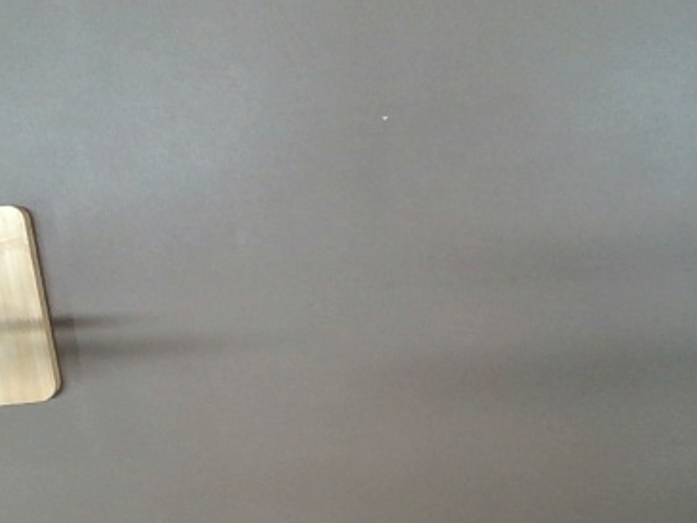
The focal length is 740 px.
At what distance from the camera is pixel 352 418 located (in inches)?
24.04

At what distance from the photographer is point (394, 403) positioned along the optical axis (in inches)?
24.01

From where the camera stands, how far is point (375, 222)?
595 mm

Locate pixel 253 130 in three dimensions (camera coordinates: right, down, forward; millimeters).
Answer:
(-75, -101, 586)

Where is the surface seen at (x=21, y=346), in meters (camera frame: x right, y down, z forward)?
(-0.267, 0.069, 0.590)

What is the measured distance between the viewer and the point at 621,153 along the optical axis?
59.3 cm

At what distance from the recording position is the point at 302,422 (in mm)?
610

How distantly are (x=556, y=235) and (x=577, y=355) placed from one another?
0.101 metres

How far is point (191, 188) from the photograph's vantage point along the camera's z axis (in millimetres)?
590

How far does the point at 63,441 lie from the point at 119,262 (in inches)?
6.39

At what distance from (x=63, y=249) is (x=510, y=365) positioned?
0.376 metres

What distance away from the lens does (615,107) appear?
59.0 centimetres

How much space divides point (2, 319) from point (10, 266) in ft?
0.146

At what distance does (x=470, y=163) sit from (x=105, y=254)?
0.983 ft

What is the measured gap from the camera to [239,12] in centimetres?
57.8

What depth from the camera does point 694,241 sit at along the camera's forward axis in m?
0.601

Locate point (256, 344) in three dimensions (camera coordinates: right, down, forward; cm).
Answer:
(-7.5, 6.9, 60.3)

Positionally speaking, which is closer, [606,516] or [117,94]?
[117,94]

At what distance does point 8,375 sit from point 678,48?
0.589 meters
